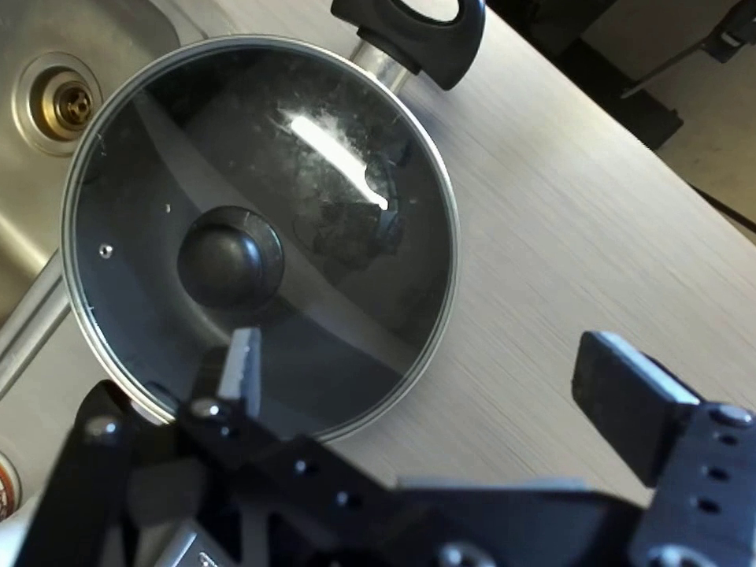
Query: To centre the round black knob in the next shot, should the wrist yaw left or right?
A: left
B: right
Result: A
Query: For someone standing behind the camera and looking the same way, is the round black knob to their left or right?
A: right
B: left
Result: B
